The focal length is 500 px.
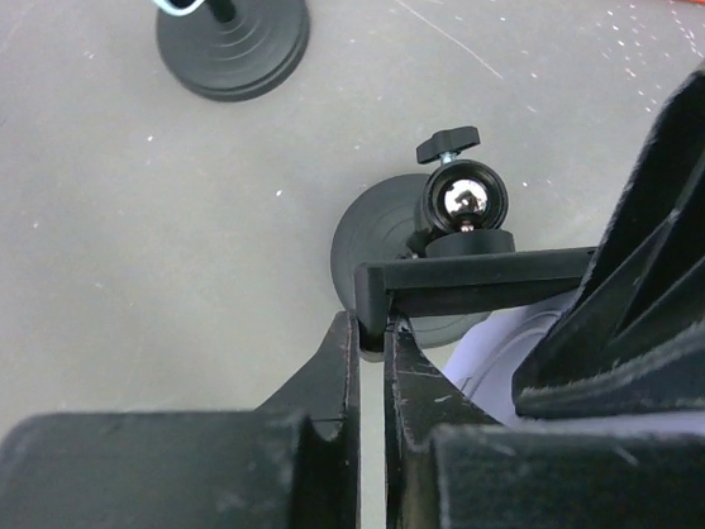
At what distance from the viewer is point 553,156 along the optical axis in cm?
33.0

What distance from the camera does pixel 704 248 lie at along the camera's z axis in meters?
0.079

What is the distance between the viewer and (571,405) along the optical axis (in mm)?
91

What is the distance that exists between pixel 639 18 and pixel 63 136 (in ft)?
1.394

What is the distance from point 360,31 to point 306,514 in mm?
369

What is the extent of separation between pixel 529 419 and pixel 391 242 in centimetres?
21.4

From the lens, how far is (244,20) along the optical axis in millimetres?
351

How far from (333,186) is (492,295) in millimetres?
226

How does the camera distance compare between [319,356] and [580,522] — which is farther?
[319,356]

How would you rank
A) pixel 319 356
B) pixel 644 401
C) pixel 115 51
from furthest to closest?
pixel 115 51 > pixel 319 356 > pixel 644 401

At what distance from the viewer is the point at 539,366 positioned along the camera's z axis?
112mm

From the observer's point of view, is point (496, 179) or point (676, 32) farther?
point (676, 32)

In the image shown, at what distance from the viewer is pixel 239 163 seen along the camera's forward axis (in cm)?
35.5

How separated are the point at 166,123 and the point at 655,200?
0.346 metres

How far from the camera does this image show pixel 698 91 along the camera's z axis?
3.41 inches

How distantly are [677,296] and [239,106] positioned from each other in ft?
1.097

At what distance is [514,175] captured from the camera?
1.088 ft

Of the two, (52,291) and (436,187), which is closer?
(436,187)

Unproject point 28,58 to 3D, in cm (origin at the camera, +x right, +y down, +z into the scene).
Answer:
(-24.9, -15.8, 38.6)

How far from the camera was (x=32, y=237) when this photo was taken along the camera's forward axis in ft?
1.196

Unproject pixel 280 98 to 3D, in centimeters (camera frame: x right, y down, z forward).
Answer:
(-5.2, -12.0, 35.8)

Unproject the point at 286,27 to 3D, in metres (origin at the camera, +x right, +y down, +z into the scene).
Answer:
(-0.046, -0.167, 0.349)

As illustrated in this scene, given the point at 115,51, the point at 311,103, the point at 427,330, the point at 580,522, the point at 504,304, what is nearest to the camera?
the point at 580,522
